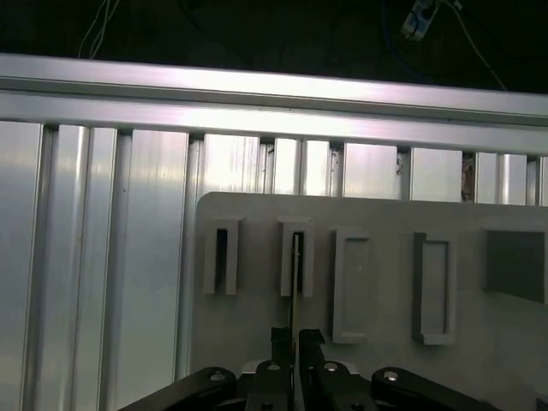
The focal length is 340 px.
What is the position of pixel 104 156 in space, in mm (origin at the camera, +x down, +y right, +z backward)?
(-30, -94, -189)

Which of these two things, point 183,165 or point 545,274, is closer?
point 545,274

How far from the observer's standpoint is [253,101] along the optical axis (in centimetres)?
19.5

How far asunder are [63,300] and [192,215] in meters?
0.084

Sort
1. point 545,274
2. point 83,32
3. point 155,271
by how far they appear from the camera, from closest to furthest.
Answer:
point 545,274, point 155,271, point 83,32

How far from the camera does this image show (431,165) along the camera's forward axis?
0.198 meters

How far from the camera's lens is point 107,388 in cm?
18.3

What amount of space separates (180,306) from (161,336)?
0.019 meters

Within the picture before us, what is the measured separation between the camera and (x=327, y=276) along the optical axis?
0.183 m

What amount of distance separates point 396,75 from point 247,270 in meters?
1.060

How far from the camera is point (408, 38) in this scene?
105.7 centimetres

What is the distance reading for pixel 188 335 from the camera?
0.610ft

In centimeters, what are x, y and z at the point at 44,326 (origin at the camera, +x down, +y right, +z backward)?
(6.3, -12.4, -18.2)

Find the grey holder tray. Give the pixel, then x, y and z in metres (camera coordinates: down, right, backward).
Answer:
(377, 258), at (0.026, 0.057, -0.185)

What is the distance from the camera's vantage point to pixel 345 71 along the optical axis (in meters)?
1.043

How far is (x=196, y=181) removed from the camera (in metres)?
0.192

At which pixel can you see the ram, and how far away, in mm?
(293, 274), 167 mm

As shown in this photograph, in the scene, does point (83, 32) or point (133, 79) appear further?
point (83, 32)

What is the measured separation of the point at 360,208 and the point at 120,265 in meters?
0.137
